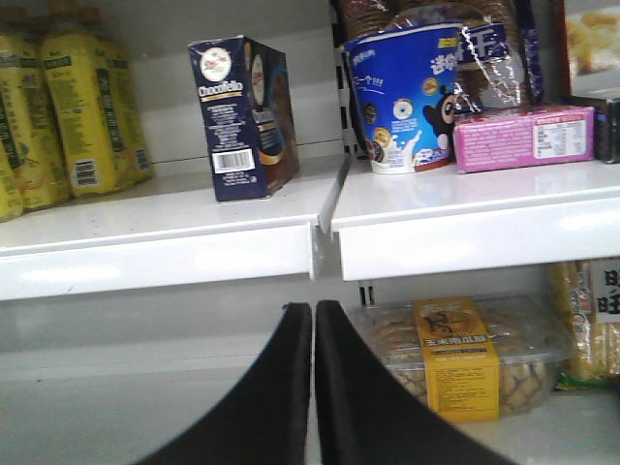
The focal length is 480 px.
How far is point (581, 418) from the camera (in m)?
0.511
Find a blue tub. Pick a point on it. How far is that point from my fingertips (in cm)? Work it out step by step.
Where the fingertips would meet: pixel (311, 338), depth ≈ 12.0 cm
Blue tub: pixel (407, 98), depth ≈ 36.4 cm
Forward = object depth − fingertip depth = 36.4 − 12.0 = 24.4 cm
Right of the fingertips ≈ 7.3 cm
Down from the fingertips ≈ -12.3 cm
Straight-line distance = √(forward² + right² + down²) = √(24.4² + 7.3² + (-12.3)²) = 28.3 cm
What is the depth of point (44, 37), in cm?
52.1
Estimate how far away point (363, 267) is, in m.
0.252
